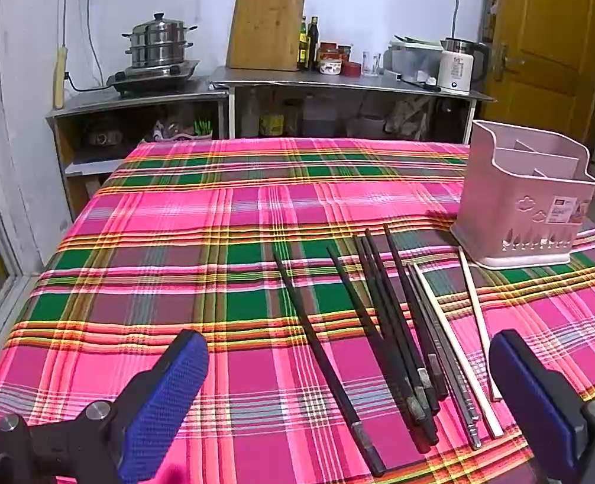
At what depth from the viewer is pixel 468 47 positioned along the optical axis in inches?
48.31

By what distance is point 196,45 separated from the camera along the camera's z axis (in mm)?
1509

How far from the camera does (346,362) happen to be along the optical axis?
0.261 metres

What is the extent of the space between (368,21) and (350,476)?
6.041 feet

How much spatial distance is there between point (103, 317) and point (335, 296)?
0.690 feet

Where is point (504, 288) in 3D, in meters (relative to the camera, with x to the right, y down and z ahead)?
(0.208, 0.050, 0.324)

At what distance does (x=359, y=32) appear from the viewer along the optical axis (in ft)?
5.103

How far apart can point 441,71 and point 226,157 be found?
117.0 centimetres

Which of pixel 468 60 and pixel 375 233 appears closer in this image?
pixel 375 233

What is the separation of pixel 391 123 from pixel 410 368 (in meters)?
1.628

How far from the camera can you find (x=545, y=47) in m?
1.298

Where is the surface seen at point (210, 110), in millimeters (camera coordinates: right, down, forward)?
(-344, -493, 1299)

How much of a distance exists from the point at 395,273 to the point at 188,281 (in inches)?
7.88

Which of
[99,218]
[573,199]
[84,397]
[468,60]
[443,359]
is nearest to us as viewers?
[84,397]

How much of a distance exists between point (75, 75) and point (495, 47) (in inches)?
74.73

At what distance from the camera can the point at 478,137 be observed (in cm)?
34.6

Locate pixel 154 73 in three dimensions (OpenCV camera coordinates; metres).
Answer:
(-0.552, -0.610, 1.179)

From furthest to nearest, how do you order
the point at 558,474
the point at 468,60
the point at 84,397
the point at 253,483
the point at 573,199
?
the point at 468,60 → the point at 573,199 → the point at 84,397 → the point at 253,483 → the point at 558,474

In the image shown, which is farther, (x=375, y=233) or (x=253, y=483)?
(x=375, y=233)

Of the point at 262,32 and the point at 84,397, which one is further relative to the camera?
the point at 262,32

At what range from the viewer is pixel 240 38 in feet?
4.877

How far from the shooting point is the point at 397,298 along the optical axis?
1.046 feet

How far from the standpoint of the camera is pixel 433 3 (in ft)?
4.869
